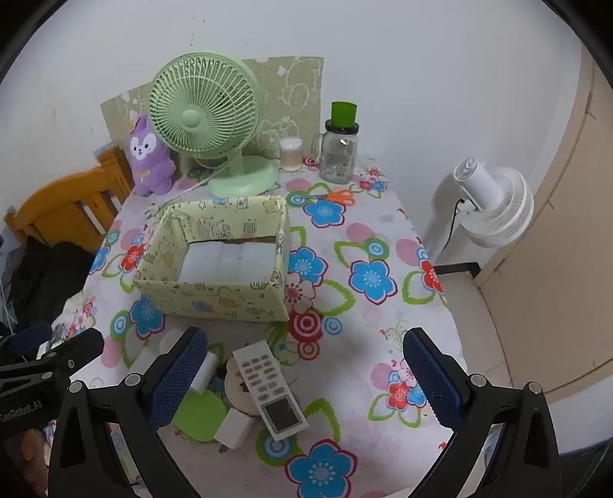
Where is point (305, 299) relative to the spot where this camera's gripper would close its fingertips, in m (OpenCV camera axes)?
(0.000, 0.019, 0.215)

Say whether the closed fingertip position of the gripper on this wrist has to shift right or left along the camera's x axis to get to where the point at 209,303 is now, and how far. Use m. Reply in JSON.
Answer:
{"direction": "left", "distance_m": 0.118}

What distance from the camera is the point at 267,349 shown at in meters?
0.27

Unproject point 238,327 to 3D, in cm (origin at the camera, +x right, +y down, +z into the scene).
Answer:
(-9.3, 9.2, 31.6)

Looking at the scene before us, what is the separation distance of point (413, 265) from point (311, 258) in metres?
0.18

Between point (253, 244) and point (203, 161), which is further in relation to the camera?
point (203, 161)

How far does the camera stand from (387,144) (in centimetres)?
58.7

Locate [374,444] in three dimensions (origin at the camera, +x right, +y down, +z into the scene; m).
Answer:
(0.087, 0.226, 0.218)

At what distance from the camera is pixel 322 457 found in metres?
0.21

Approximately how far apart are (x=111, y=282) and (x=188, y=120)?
336mm

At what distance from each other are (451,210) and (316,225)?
0.69 meters

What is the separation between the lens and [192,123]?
30.0 cm

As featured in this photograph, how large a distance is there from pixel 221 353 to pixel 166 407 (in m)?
0.25

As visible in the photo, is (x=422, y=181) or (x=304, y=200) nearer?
(x=304, y=200)

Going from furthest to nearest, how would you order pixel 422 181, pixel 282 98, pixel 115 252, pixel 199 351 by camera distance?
pixel 422 181 > pixel 282 98 > pixel 115 252 > pixel 199 351

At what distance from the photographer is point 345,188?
0.51 meters

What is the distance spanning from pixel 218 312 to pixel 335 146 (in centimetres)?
38.6

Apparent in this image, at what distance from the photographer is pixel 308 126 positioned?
0.53 m

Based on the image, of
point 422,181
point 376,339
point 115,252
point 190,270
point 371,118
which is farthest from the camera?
point 422,181

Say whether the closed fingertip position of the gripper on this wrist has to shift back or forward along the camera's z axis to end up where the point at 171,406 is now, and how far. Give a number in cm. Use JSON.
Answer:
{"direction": "back", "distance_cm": 6.4}

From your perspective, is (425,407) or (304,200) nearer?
(425,407)

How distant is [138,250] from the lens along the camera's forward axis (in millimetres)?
399

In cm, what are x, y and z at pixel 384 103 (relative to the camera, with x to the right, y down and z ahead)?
(20.8, -41.3, 48.5)

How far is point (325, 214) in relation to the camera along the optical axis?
456 mm

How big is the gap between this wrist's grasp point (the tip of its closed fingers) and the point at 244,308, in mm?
169

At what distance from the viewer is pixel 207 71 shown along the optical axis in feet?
0.79

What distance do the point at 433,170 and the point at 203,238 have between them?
0.72 meters
